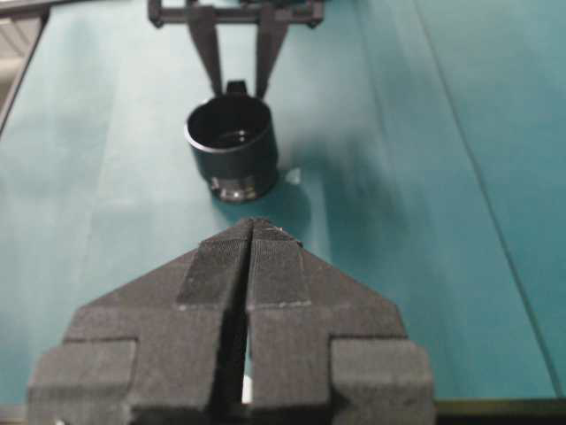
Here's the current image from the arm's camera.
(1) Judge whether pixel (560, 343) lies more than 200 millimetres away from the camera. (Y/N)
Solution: Y
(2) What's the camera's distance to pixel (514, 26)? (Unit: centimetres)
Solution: 58.1
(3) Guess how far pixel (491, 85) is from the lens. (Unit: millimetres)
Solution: 532
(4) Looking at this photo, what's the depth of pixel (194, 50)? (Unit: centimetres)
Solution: 61.2
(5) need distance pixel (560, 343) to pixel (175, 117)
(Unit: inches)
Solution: 14.9
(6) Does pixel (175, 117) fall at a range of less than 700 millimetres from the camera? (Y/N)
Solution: Y
